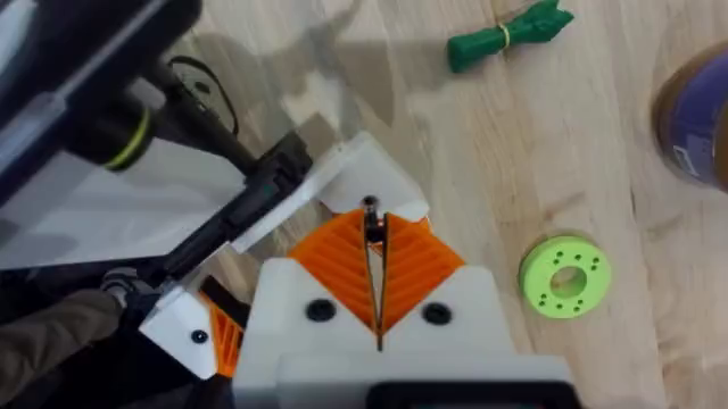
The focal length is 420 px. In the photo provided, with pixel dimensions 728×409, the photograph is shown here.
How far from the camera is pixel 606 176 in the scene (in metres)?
0.407

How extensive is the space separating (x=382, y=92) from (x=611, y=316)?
35.0cm

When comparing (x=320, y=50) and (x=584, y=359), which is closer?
(x=320, y=50)

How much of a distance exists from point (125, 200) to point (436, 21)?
0.974 ft

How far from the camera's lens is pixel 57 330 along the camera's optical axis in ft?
3.343

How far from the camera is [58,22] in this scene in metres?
0.079

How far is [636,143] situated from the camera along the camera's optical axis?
0.398 metres

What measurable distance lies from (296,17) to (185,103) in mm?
183

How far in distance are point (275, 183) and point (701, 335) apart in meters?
0.525

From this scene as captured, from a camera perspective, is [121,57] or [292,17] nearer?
[121,57]

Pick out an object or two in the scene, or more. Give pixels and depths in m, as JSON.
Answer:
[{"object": "dark-green vegetable", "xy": [499, 36], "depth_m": 0.342}]

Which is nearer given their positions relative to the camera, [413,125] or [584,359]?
[413,125]

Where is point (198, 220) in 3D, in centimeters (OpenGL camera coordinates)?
(-8.1, -1.1, -19.7)

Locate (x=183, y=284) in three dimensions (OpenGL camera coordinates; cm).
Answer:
(-10.4, -4.9, -23.4)

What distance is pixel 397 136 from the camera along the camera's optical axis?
0.389 m

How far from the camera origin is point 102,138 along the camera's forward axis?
0.097m

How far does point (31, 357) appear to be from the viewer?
3.106ft

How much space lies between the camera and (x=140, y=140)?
10.5 cm
